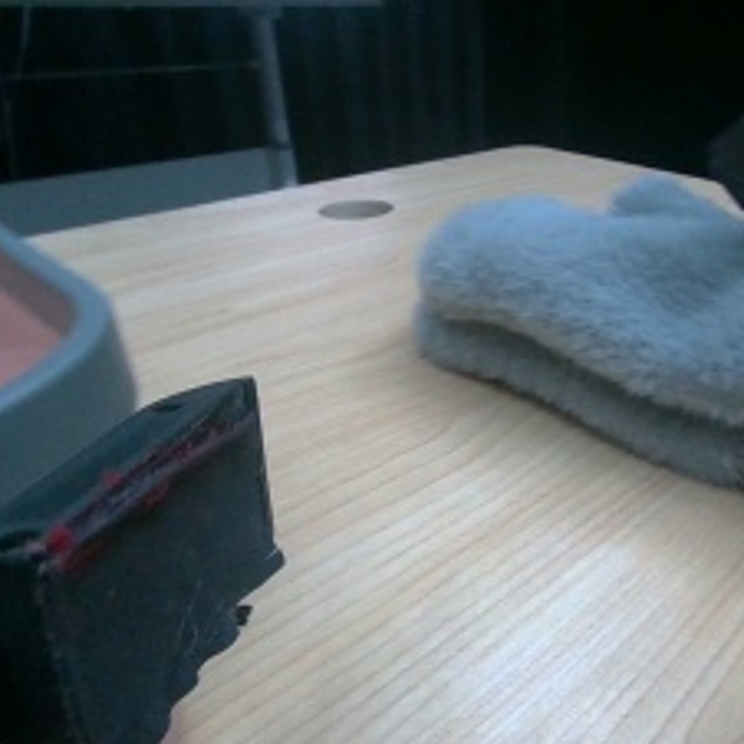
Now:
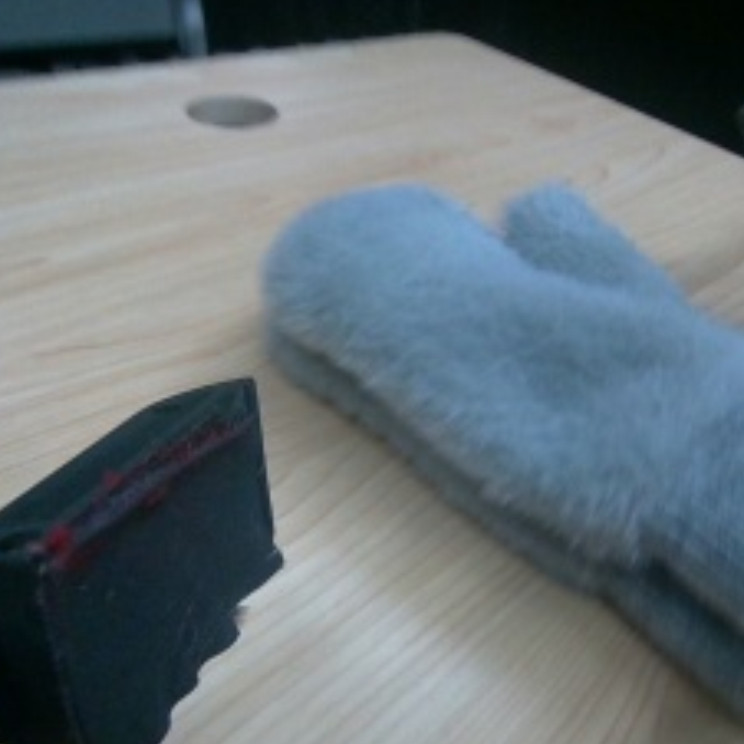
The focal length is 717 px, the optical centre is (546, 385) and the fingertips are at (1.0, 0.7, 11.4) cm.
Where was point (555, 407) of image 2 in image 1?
[681, 314]
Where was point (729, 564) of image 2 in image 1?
out of view
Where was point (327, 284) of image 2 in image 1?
[479, 250]
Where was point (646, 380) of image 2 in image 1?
out of view
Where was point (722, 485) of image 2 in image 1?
out of view
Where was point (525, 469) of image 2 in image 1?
[663, 357]
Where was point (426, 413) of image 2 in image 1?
[573, 328]
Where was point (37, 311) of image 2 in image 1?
[229, 339]
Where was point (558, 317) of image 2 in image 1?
[675, 241]
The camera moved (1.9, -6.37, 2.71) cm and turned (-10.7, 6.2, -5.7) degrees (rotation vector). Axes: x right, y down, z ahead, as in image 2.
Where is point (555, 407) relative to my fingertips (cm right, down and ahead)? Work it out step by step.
Match in image 1: (681, 314)
Lens distortion: small
Corrected for the turn = (681, 314) rotated by (10.7, -6.2, 5.7) degrees = (618, 187)
Parallax in y = 187 - 407 = -220 px
Pixels from centre = 187 - 385 = -198 px
Depth = (focal length · move down - pixels from centre · move ahead) / parallax = (717 · (-6.37) - (-198) · 2.71) / (-220) = (-4567.29 - (-536.58)) / (-220) = -4030.71 / (-220) = 18.3 cm
Right of the camera = (x - centre x) · depth / focal length = (555 - 546) · 18.3 / 717 = 0.2 cm
Down from the camera = (y - centre y) · depth / focal length = (407 - 385) · 18.3 / 717 = 0.6 cm
Offset = (right, down, depth) - fingertips = (0.2, 0.6, 18.3) - (1.0, 0.7, 11.4) = (-0.8, -0.1, 6.9) cm
Between the fingers? no
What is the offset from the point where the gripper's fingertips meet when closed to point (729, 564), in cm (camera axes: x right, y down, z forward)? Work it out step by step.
Match in image 1: out of view, so can't triangulate
Depth ≈ 15.3 cm
Right of the camera = (x - centre x) · depth / focal length = (729 - 546) · 15.3 / 717 = 3.9 cm
Down from the camera = (y - centre y) · depth / focal length = (564 - 385) · 15.3 / 717 = 3.8 cm
Offset = (right, down, depth) - fingertips = (3.9, 3.8, 15.3) - (1.0, 0.7, 11.4) = (2.9, 3.1, 3.9) cm
Between the fingers? no
